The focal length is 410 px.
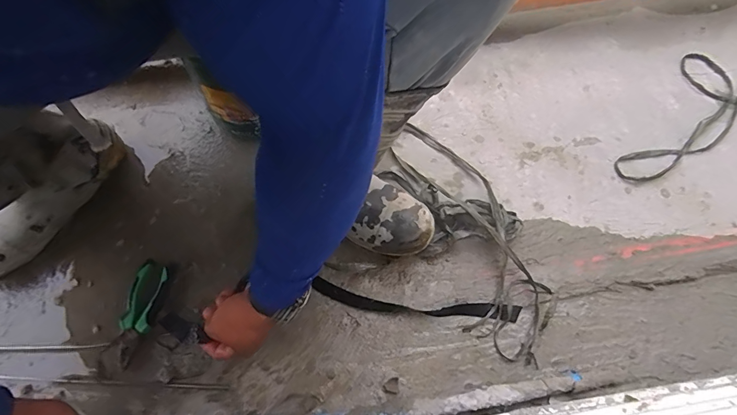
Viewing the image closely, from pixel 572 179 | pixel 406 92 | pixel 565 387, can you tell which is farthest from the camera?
pixel 572 179

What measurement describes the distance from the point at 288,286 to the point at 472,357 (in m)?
0.323

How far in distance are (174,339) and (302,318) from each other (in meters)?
0.189

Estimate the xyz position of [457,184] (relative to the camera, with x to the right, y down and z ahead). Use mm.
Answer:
(159, -41, 727)

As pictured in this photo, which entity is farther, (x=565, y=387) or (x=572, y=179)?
(x=572, y=179)

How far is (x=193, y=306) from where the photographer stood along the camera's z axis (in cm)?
62.3

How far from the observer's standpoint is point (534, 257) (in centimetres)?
66.8

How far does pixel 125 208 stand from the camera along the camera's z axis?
0.691m

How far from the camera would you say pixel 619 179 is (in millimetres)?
742

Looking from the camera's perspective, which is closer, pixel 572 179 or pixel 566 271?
pixel 566 271

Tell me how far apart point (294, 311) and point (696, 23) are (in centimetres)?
110.5

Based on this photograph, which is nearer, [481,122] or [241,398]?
[241,398]

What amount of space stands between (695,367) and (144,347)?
0.812 metres

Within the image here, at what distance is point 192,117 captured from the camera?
77.4cm

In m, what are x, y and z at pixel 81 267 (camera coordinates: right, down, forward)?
(-0.454, 0.095, 0.642)

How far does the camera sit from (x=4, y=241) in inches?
23.28

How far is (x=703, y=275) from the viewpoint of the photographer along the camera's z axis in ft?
2.135

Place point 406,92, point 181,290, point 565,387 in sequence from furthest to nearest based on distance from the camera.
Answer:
point 181,290 → point 565,387 → point 406,92

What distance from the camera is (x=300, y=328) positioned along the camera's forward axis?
61.1 centimetres

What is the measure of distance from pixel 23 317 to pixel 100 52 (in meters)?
0.557

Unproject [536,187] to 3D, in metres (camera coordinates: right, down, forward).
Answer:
(0.303, -0.035, 0.732)

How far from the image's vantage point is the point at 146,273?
625mm

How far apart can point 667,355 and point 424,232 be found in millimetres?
407
